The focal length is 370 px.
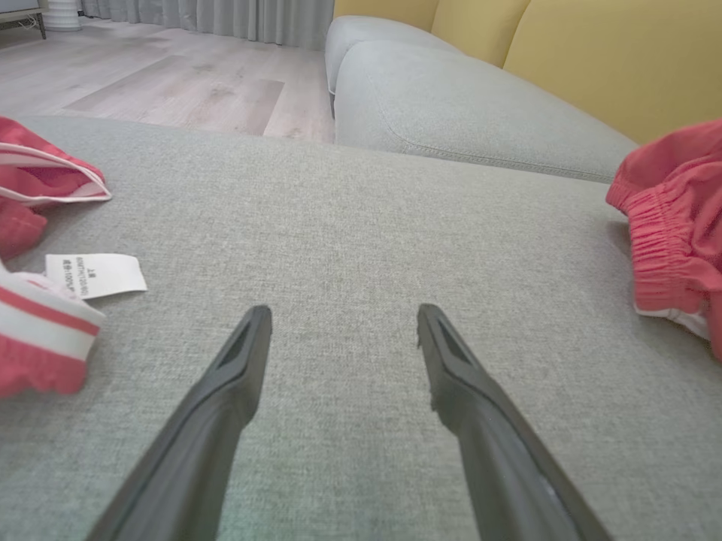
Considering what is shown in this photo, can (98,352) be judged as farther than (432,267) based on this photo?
No

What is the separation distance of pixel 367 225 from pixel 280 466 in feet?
0.468

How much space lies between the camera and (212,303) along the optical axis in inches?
5.94

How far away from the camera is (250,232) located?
0.194m

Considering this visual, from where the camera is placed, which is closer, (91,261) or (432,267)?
(91,261)

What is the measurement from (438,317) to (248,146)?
0.842 feet

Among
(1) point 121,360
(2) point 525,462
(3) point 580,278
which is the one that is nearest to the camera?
(2) point 525,462

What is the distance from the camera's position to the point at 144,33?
2.626 m

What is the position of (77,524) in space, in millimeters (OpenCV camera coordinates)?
(-75, 67, 87)

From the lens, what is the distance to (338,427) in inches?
4.73

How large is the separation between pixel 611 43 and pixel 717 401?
1.087 metres

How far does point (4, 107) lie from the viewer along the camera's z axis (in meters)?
1.197

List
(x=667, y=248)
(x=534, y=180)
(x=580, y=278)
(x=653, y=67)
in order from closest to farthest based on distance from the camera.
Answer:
1. (x=667, y=248)
2. (x=580, y=278)
3. (x=534, y=180)
4. (x=653, y=67)

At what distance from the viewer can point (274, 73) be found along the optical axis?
2.225 metres

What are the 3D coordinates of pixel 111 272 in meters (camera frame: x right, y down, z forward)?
(-0.105, 0.001, 0.149)

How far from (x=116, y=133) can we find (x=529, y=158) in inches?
20.73

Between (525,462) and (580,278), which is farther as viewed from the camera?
(580,278)

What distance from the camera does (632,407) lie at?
0.148 meters

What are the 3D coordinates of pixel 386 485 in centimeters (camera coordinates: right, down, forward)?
(0.8, 6.6, 10.9)

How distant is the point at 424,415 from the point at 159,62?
2513 mm

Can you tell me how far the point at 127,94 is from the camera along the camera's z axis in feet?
4.915

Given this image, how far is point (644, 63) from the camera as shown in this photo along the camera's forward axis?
82.2 centimetres

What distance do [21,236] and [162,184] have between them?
0.278ft
